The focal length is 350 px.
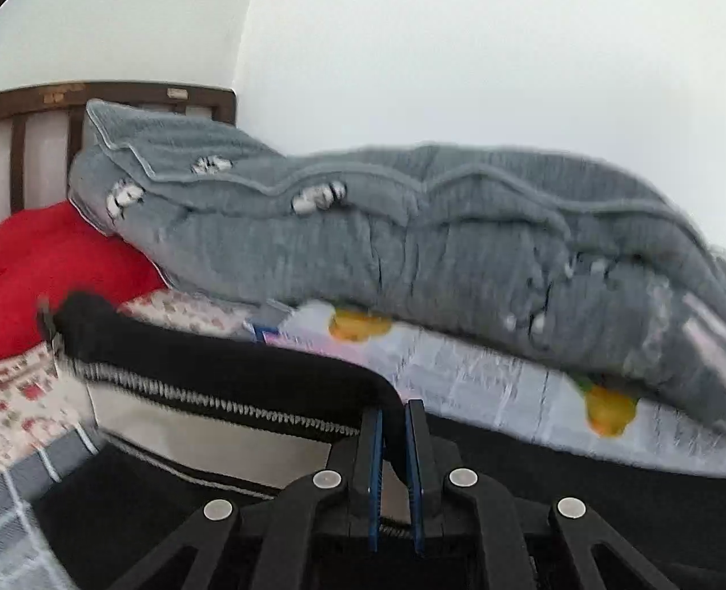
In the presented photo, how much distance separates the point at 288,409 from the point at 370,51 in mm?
723

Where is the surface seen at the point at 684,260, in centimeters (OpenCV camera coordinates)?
(29.1, -3.9, 22.1)

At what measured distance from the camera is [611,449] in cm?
20.7

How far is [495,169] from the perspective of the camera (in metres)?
0.328

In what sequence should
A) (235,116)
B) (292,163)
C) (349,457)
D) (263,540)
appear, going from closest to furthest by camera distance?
(263,540) < (349,457) < (292,163) < (235,116)

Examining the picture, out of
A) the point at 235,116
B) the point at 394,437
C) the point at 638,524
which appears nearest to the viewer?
the point at 394,437

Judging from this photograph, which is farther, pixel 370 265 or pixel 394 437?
pixel 370 265

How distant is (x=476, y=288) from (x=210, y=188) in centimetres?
33.8

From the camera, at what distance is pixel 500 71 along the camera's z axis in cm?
49.5

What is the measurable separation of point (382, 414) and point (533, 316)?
0.762 ft

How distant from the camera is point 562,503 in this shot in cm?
6.0

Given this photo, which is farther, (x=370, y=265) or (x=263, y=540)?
(x=370, y=265)

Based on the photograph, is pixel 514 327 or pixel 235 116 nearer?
pixel 514 327

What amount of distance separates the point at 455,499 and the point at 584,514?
3.1cm

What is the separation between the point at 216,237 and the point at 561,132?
54.6cm

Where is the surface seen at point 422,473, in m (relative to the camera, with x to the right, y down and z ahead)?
(0.014, 0.043, 0.076)

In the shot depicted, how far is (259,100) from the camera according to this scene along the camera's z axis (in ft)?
2.472

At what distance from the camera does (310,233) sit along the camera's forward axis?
1.223 feet

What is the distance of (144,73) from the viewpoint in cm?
53.6

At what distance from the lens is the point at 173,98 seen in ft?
2.008

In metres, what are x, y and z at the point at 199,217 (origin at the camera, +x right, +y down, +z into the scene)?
(-0.202, -0.098, 0.395)

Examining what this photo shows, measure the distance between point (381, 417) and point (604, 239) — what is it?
30.8 centimetres

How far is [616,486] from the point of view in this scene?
6.78 inches
